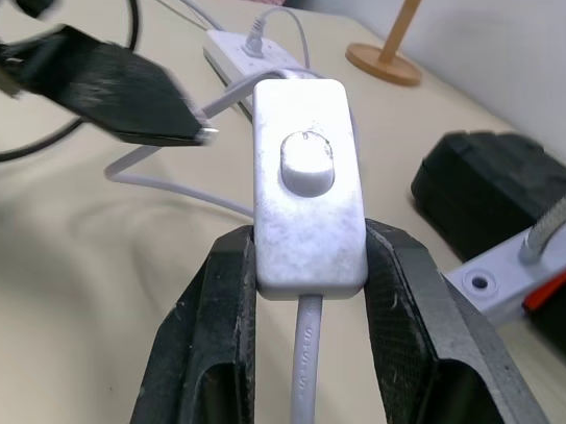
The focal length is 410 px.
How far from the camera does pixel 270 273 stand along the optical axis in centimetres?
8.7

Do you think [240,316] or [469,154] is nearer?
[240,316]

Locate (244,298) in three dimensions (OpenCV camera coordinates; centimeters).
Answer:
(-0.7, 1.5, 7.0)

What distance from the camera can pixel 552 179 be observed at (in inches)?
12.42

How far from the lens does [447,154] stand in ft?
1.052

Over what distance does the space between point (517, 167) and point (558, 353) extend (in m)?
0.132

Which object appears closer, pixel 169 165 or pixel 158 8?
pixel 169 165

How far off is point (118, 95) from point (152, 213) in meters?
0.126

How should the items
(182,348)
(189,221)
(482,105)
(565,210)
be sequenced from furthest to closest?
1. (482,105)
2. (189,221)
3. (565,210)
4. (182,348)

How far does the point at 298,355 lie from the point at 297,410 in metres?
0.011

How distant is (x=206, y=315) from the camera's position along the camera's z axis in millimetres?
67

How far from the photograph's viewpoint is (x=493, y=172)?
30.0 centimetres

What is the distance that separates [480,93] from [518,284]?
57.8cm

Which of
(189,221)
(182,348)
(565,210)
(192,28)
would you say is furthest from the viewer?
(192,28)

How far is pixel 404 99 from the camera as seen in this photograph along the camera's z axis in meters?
0.591

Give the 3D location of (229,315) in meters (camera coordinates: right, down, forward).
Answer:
(-0.009, 0.017, 0.066)

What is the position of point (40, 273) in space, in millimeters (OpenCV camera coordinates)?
(-118, 30, 194)

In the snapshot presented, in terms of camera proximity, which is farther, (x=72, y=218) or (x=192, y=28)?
(x=192, y=28)

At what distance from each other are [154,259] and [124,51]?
0.118 meters

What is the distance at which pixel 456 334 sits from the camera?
0.209ft

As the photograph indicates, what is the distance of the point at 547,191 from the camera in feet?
0.969

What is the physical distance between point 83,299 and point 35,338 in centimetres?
2.6

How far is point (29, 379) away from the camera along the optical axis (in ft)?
0.524
